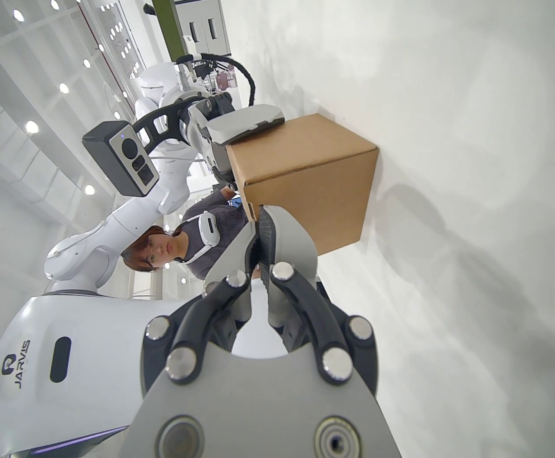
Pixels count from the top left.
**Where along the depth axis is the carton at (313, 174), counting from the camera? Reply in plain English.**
About 11.6 cm from the camera.

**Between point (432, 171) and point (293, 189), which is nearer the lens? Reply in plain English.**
Going with point (432, 171).

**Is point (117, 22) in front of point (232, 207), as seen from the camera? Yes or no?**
no

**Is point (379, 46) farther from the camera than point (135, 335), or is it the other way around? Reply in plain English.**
Looks like point (135, 335).

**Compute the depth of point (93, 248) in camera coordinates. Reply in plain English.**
Point (93, 248) sits about 47.5 cm away.

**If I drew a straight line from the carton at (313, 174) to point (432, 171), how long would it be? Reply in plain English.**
That's roughly 5.5 cm.

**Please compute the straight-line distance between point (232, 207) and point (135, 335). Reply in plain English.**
Straight line: 70.1 cm.

